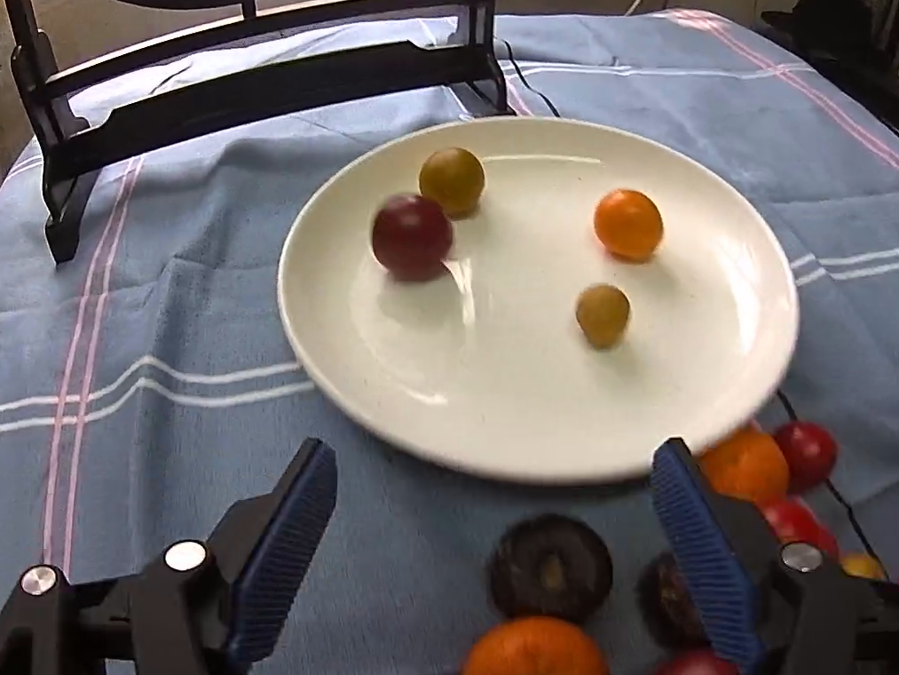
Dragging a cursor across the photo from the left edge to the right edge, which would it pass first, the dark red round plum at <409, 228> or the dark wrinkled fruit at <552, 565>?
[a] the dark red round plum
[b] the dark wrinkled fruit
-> a
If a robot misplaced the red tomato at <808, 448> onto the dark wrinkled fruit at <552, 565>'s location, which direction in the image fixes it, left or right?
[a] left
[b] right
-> b
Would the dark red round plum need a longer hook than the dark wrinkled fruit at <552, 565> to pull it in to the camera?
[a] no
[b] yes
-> b
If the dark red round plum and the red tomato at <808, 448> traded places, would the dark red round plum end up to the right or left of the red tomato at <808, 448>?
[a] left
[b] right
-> b
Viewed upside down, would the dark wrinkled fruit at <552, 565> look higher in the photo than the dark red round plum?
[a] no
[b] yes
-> b
